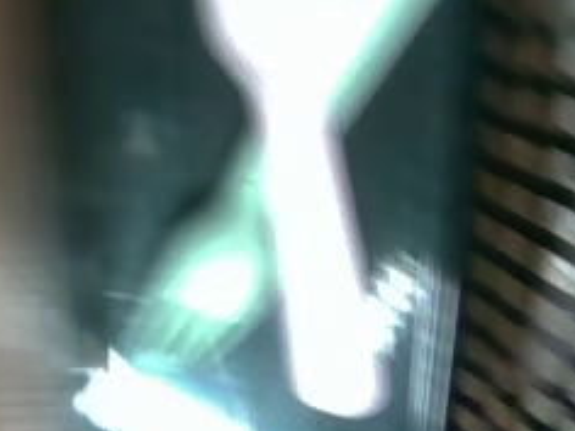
What's the as-the-crow-flies distance from the spot at (35, 325) to the spot at (542, 200) (centimeters)?
roughly 14.0 centimeters
If you measured straight from the spot at (293, 66) to the spot at (225, 256) with a ruler, what would you get (centimeters)?
roughly 5.7 centimeters
Is the spot at (225, 256) less than 10 centimeters out from the lens? (Y/N)
N
